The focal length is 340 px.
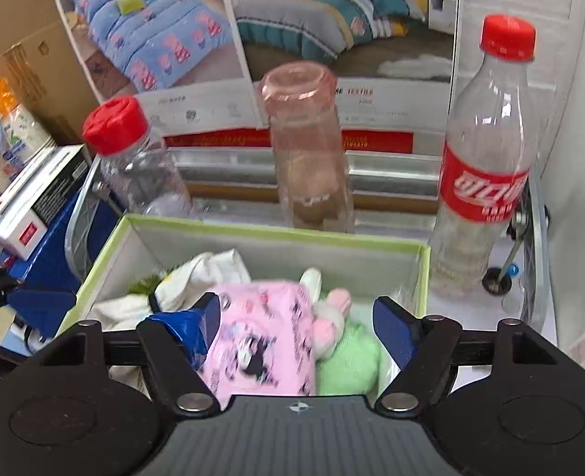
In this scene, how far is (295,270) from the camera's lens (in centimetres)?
29.8

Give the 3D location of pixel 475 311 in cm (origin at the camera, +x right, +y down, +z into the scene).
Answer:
(16.7, 6.9, 28.4)

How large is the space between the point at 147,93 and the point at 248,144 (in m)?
0.134

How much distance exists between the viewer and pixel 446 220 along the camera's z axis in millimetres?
236

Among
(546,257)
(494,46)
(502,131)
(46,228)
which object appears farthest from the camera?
(46,228)

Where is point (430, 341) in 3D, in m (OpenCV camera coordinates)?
(0.034, 0.026, 0.079)

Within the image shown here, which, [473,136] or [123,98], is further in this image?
[123,98]

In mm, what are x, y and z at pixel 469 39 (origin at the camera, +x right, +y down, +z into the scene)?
(155, -171, 240)

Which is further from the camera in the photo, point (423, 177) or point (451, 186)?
point (423, 177)

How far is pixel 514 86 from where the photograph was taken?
146 mm

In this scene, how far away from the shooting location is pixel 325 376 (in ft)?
0.748

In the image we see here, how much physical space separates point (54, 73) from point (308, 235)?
415 mm

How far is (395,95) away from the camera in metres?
0.302

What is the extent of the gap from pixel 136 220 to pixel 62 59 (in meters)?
0.262

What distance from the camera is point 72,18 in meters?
0.271

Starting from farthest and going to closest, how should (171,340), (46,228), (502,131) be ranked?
1. (46,228)
2. (502,131)
3. (171,340)

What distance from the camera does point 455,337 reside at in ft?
0.263

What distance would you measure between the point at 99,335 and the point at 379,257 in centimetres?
21.3

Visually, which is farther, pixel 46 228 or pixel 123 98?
pixel 46 228

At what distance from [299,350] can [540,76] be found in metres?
0.321

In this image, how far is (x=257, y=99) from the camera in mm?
335

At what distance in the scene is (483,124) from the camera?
0.169m

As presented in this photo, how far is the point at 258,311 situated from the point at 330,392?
0.251ft
